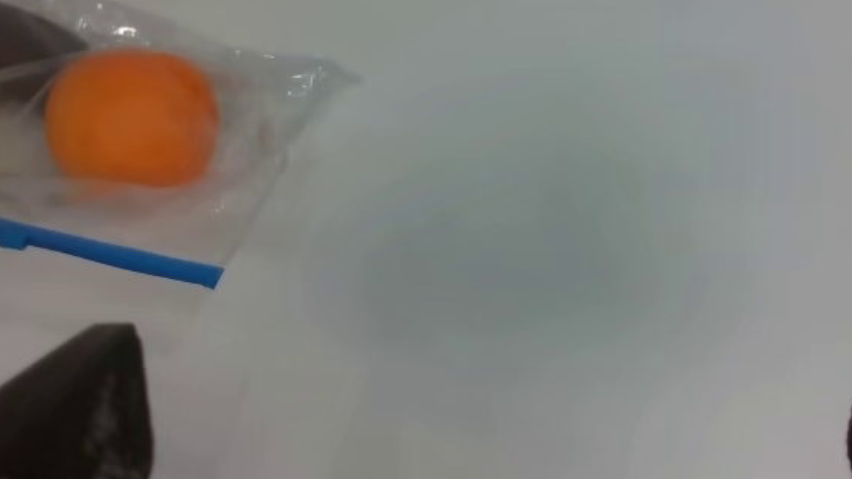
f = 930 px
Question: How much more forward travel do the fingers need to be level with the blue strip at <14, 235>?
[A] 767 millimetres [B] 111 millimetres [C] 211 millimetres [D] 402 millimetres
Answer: C

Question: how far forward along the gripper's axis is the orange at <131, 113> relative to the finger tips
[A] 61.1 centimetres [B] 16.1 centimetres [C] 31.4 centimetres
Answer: C

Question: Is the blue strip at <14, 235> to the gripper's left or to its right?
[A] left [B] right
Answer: A

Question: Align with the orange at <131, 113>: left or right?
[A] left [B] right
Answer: A

